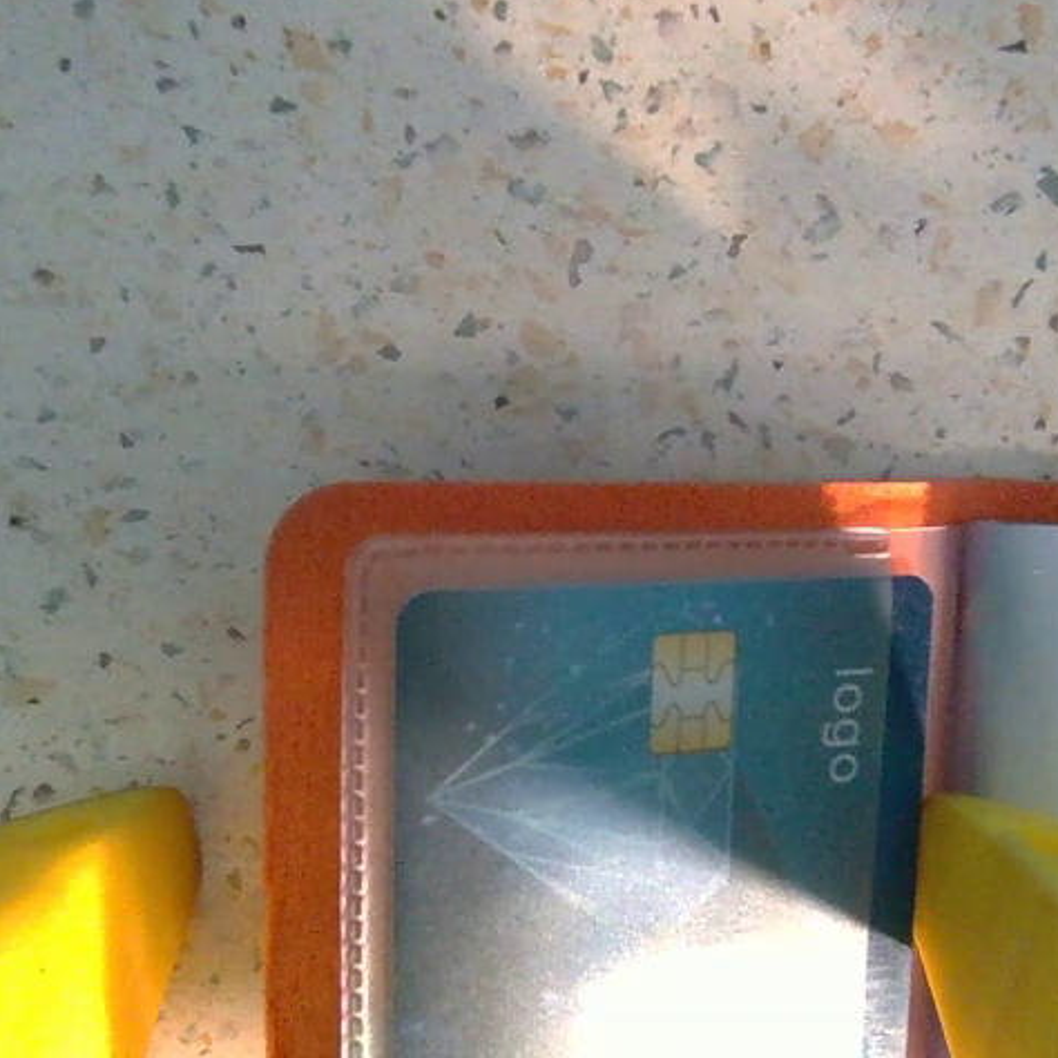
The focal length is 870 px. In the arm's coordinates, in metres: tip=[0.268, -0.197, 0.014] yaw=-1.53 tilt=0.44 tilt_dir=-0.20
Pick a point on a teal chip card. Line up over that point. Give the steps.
Teal chip card: at (646, 748)
Going straight down, the gripper lands at: (545, 840)
Offset right in the image ≈ 0.009 m
Offset up in the image ≈ 0.014 m
Image right, in the arm's axes = (cos(yaw), sin(yaw)) = (cos(-1.53), sin(-1.53)) = (0.041, -0.999)
Image up, in the arm's axes = (-sin(yaw), cos(yaw)) = (0.999, 0.041)
Move = offset right * image right + offset up * image up = 0.009 * (0.041, -0.999) + 0.014 * (0.999, 0.041) = (0.014, -0.008) m
Target = tip + move = (0.268, -0.197) + (0.014, -0.008) = (0.282, -0.205) m
Length of the move = sqrt(0.014^2 + (-0.008)^2) = 0.016 m
Lined up before moving (within 0.02 m)? 0.016 < 0.02, so yes
